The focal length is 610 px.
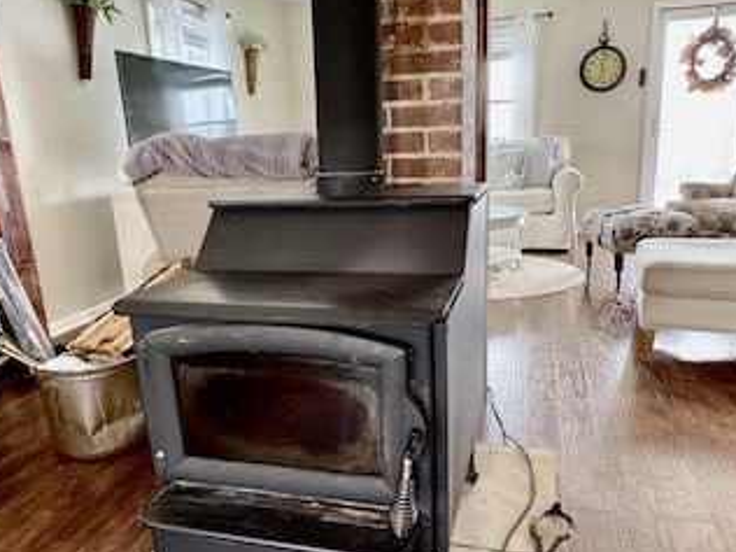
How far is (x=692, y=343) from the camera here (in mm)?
2775

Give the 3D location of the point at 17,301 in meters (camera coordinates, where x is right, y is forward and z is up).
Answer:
(-1.12, 1.97, -0.09)

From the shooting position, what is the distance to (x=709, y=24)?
5.42 metres

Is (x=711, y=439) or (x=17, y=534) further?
(x=711, y=439)

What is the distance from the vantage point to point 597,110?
577 centimetres

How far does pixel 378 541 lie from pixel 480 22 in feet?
5.06

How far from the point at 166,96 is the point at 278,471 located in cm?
364

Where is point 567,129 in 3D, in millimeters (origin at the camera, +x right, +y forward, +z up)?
(1901, 5883, 1379)

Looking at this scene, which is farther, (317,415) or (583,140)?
(583,140)

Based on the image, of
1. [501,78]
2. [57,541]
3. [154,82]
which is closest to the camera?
[57,541]

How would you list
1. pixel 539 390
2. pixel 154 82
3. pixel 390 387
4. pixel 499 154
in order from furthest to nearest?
pixel 499 154 > pixel 154 82 > pixel 539 390 > pixel 390 387

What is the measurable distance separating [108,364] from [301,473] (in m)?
1.04

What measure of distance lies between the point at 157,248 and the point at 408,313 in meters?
2.49

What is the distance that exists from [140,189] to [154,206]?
0.10 metres

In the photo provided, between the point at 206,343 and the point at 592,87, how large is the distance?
5.53 meters

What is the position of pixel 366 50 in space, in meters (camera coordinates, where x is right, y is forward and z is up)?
(0.00, 1.43, 0.51)

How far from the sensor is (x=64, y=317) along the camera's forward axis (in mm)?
3434

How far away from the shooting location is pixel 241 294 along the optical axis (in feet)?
3.73

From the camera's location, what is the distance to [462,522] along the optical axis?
1.52 meters

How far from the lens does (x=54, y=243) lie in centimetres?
340

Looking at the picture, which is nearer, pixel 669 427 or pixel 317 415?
pixel 317 415

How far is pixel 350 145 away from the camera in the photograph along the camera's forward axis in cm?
148

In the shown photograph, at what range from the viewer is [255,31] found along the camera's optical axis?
591 centimetres
